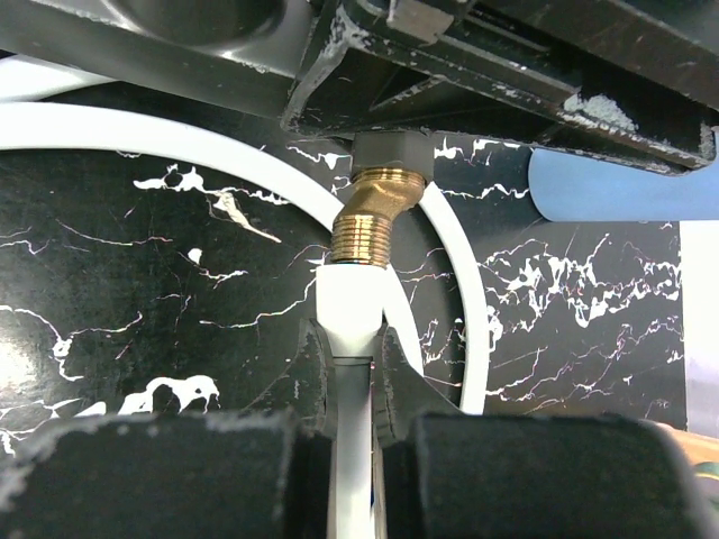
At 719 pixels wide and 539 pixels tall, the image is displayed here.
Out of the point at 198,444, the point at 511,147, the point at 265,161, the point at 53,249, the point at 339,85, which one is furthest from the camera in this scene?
the point at 511,147

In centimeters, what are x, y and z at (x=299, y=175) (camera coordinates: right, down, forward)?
(-2.9, -4.4, 19.7)

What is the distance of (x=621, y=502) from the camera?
33 millimetres

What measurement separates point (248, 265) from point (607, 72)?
5.93 inches

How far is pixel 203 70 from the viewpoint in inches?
5.16

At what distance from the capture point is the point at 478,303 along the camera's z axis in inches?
10.32

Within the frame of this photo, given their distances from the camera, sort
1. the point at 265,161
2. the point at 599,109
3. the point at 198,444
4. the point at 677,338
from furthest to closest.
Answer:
the point at 677,338
the point at 265,161
the point at 599,109
the point at 198,444

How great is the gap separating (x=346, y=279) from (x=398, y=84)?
0.055 metres

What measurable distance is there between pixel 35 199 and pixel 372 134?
0.120m

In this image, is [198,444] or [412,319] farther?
[412,319]

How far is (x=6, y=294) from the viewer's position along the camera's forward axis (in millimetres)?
148

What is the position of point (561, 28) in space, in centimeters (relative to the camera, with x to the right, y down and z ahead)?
(3.4, -4.2, 7.5)

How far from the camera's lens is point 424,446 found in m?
0.036

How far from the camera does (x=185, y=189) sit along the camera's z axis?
0.181 metres

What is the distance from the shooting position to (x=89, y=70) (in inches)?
5.20

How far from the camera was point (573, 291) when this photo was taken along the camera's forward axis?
0.348 m

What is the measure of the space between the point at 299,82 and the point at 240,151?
7.2 cm

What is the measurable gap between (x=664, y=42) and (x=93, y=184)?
0.176 metres

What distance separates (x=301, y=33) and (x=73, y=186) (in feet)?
0.327

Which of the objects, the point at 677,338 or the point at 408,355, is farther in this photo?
the point at 677,338

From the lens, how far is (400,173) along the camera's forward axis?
0.471 ft

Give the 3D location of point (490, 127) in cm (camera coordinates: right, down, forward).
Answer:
(3.5, -4.1, 12.2)

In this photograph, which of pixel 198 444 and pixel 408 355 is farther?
pixel 408 355
